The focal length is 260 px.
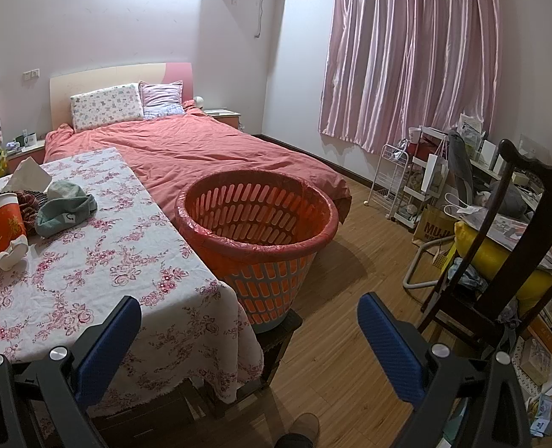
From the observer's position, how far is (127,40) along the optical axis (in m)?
1.765

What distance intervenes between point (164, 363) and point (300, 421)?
72.4 centimetres

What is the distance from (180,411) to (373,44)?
114.42 inches

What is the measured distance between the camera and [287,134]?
3.211 meters

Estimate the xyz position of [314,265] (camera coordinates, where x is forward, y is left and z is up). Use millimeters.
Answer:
(1467, -222, -234)

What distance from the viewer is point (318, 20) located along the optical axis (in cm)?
229.9

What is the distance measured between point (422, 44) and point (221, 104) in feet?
7.653

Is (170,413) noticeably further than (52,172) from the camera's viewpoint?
Yes

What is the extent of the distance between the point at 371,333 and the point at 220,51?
322.5cm

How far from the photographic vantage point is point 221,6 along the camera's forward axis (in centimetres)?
219.0

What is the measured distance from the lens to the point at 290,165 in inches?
52.78

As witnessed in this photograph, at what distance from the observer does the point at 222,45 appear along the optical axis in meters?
2.480

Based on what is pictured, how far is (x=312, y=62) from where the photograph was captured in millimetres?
2598

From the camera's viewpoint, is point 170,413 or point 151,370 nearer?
point 151,370

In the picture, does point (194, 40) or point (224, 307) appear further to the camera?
point (194, 40)

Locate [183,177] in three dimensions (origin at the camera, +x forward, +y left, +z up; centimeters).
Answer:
(104.6, 38.9, 19.8)

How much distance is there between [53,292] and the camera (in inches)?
8.16

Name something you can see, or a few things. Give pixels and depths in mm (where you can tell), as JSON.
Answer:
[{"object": "dark wooden chair", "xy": [506, 252]}, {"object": "red cover", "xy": [209, 154], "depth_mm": 1378}, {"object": "red slotted basket", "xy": [258, 239]}]
